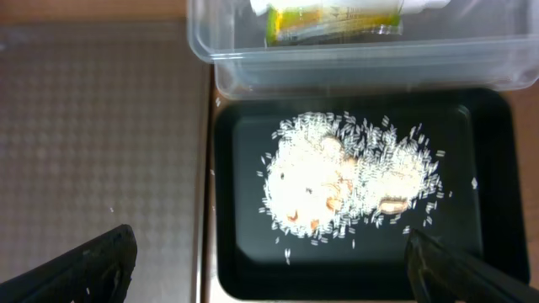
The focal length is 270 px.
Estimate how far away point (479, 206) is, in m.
0.272
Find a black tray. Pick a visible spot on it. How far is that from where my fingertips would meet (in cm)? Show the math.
Where the fingertips would meet: pixel (266, 250), depth ~ 9.5 cm
Black tray: pixel (333, 272), depth ~ 28.0 cm
Forward = object depth - fingertip depth = 28.0 - 9.5 = 18.5 cm
Right of the fingertips ~ 6.9 cm
Down from the fingertips ~ 9.1 cm
Total distance = sqrt(forward**2 + right**2 + down**2) = sqrt(18.5**2 + 6.9**2 + 9.1**2) = 21.7 cm
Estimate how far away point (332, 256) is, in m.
0.283
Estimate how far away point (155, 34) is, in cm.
31.5
